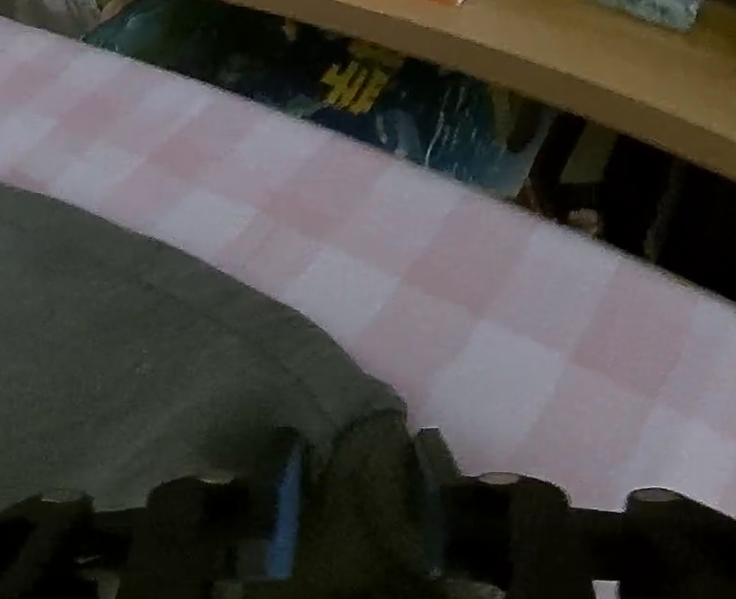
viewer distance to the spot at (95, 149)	252 millimeters
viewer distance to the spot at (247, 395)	160 millimeters
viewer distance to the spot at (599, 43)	204 millimeters
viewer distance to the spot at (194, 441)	155 millimeters
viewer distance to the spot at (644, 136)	197 millimeters
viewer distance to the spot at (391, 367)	191 millimeters
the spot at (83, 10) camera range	386 millimeters
